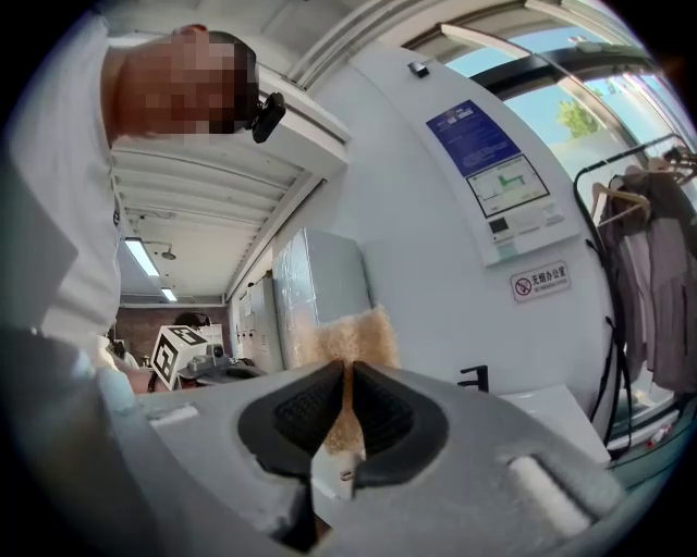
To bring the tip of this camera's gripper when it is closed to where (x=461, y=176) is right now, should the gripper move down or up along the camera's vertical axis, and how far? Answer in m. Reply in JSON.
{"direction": "up", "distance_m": 0.516}

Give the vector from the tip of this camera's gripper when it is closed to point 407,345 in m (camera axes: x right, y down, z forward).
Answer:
(0.299, 0.287, 0.672)

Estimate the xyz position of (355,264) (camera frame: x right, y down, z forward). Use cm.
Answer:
(2.9, -7.8, 91.6)

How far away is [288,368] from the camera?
84.9 centimetres

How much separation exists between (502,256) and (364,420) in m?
0.721

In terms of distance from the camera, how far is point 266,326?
2.957ft

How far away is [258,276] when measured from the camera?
10.084 ft

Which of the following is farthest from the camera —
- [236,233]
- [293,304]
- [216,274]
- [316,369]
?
[216,274]

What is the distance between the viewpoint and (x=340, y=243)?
0.879 meters

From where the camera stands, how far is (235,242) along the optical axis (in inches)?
89.33

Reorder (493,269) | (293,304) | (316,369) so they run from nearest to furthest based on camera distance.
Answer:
(316,369) → (493,269) → (293,304)

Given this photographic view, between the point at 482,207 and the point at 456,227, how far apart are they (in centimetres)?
14.4

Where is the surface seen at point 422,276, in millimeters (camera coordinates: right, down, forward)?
(344, -9, 753)

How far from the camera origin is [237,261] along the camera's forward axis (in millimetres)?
2901

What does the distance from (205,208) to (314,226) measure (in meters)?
1.411

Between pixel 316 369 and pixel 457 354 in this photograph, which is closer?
pixel 316 369

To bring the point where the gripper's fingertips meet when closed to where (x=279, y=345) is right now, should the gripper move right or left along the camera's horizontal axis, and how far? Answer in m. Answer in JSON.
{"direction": "left", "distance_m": 0.425}

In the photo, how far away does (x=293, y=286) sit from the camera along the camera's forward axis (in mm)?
793

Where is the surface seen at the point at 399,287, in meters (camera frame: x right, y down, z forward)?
(0.253, 0.047, 0.832)

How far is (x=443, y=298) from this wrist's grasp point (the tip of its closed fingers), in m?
0.715

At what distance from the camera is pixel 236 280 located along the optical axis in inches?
130.49

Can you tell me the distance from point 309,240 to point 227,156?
1255mm

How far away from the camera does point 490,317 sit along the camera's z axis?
540mm

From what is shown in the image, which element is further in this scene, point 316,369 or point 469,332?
point 469,332

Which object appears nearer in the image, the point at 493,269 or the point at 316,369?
the point at 316,369

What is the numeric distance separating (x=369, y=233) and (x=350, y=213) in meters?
0.244

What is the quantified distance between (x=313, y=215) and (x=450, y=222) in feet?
3.722
